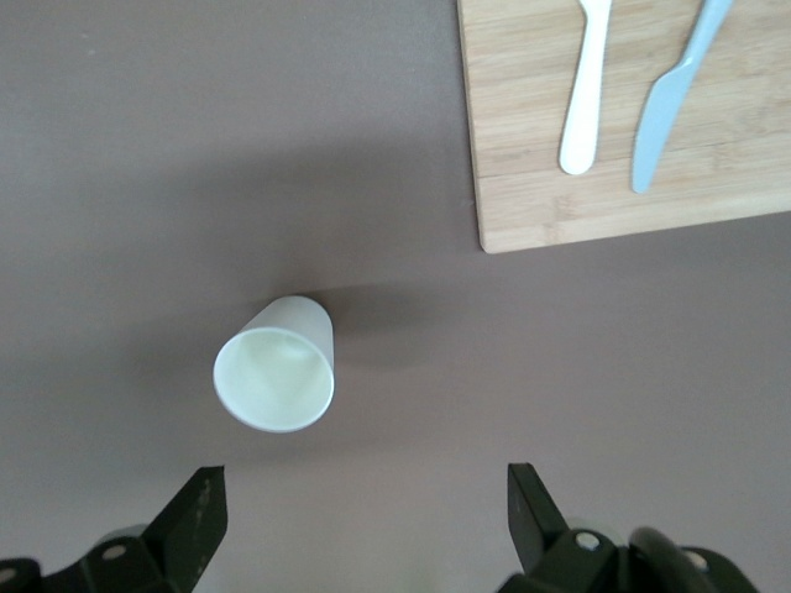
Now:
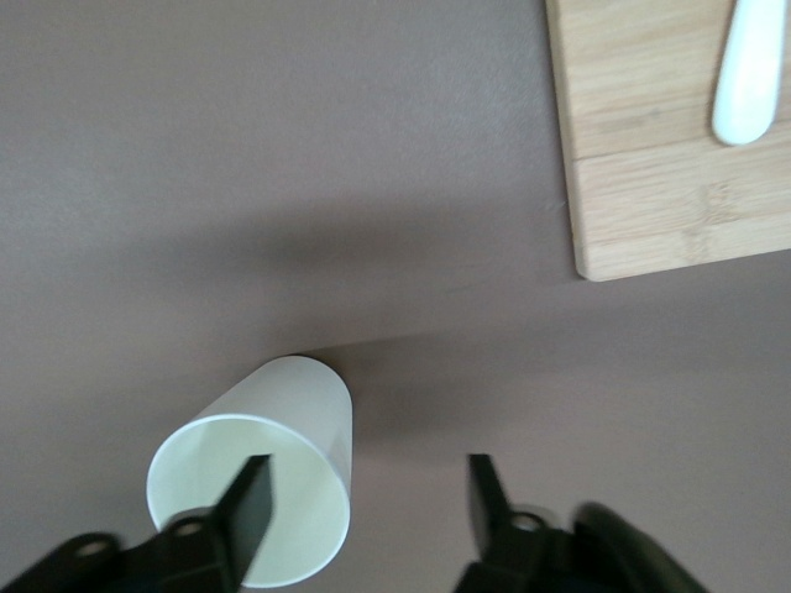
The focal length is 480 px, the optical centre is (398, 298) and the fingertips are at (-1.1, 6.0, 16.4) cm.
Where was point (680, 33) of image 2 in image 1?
[542, 104]
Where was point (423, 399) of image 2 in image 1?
[380, 326]
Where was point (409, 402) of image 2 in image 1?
[371, 328]
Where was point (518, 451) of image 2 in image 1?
[442, 362]
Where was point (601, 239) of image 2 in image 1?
[493, 227]
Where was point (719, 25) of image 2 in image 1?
[565, 101]
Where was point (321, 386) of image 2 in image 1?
[315, 314]
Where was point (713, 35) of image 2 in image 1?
[562, 106]
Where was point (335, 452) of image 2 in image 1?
[326, 351]
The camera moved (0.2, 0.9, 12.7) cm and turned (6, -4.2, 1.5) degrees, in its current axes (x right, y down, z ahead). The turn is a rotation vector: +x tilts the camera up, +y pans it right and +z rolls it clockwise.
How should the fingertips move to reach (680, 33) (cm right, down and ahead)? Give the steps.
Same point in image 1: (542, 104)
Lens distortion: small
With the camera's turn undone = (542, 104) rotated by (-6, 4.2, -1.5) degrees = (571, 152)
Parallax in y = 152 - 33 = 119 px
Pixels from centre = 152 - 298 = -146 px
Depth = (focal length · move down - pixels from centre · move ahead) / parallax = (480 · 0.9 - (-146) · 12.7) / 119 = (432 - (-1854.2)) / 119 = 2286.2 / 119 = 19.2 cm
Right of the camera ≈ 11.4 cm
Down from the camera ≈ -10.7 cm
From the fingertips = (right, down, depth) - fingertips = (11.4, -10.7, 19.2) - (-1.1, 6.0, 16.4) = (12.5, -16.7, 2.8) cm
Is that point where the fingertips would close? no
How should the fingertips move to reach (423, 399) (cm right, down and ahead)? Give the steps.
Same point in image 1: (380, 326)
Lens distortion: small
With the camera's turn undone = (380, 326) rotated by (-6, 4.2, -1.5) degrees = (417, 377)
Parallax in y = 377 - 399 = -22 px
Pixels from centre = 377 - 298 = 79 px
Depth = (focal length · move down - pixels from centre · move ahead) / parallax = (480 · 0.9 - 79 · 12.7) / (-22) = (432 - 1003.3) / (-22) = -571.3 / (-22) = 26.0 cm
Right of the camera = (x - centre x) · depth / focal length = (423 - 398) · 26.0 / 480 = 1.4 cm
Down from the camera = (y - centre y) · depth / focal length = (399 - 298) · 26.0 / 480 = 5.5 cm
From the fingertips = (right, down, depth) - fingertips = (1.4, 5.5, 26.0) - (-1.1, 6.0, 16.4) = (2.5, -0.5, 9.6) cm
Is that point where the fingertips would close? no
